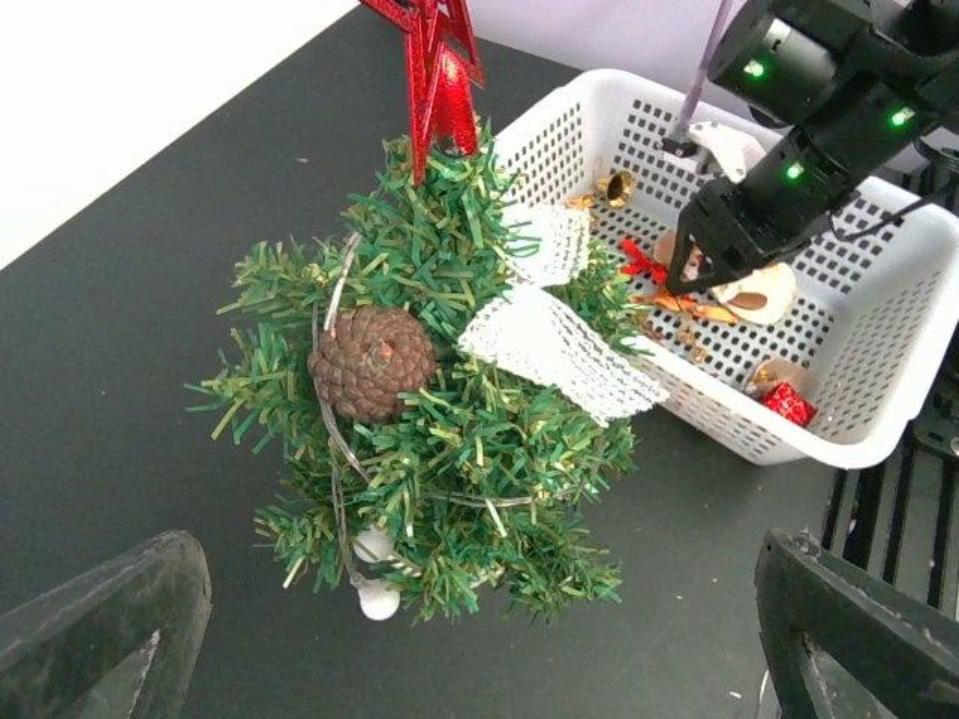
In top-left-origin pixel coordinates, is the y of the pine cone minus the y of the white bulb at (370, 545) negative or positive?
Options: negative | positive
negative

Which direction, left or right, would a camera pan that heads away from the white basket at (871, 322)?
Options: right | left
left

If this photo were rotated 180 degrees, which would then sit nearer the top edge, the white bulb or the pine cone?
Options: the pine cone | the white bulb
the white bulb

